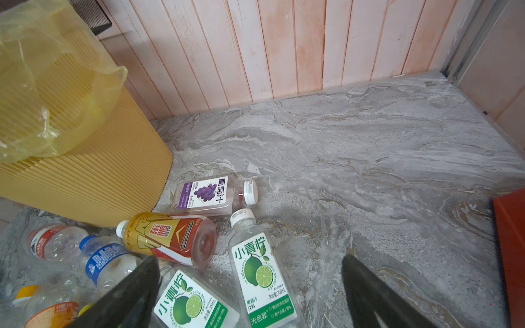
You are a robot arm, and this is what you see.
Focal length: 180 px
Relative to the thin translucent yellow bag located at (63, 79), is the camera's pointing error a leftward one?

No

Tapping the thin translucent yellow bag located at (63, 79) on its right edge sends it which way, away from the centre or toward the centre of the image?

Away from the centre

